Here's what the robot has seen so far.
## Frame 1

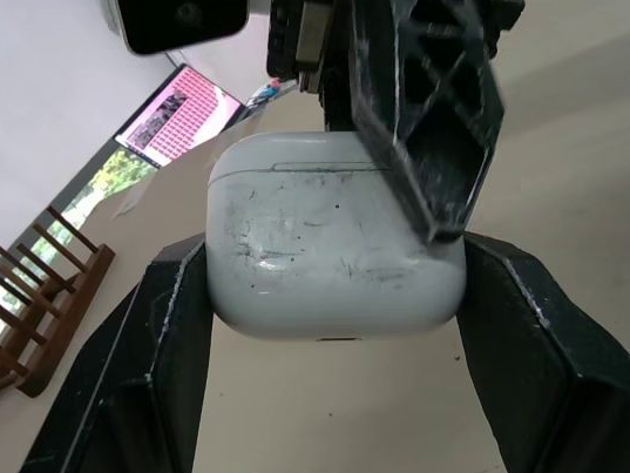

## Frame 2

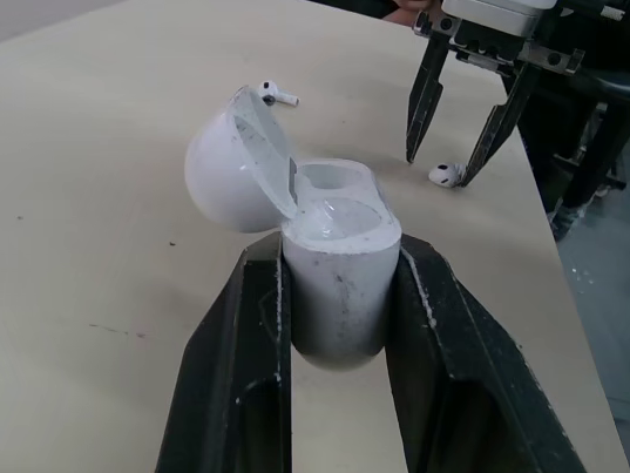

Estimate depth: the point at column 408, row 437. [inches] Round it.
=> approximately 3 inches
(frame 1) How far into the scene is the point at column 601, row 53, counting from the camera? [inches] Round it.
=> approximately 12 inches
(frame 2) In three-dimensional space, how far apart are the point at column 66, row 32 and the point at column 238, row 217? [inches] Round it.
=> approximately 14 inches
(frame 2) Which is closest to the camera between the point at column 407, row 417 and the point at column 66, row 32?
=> the point at column 407, row 417
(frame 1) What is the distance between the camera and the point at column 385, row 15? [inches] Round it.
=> approximately 3 inches
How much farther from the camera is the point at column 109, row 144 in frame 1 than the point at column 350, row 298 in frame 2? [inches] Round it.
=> 36 inches
